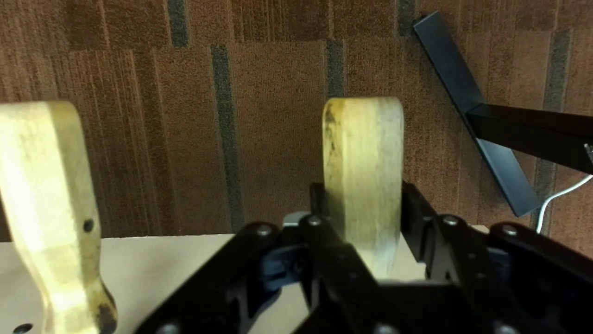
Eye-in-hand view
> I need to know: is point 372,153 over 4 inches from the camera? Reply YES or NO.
YES
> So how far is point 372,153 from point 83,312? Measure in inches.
around 6.5 inches
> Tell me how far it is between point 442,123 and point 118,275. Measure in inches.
around 35.2 inches
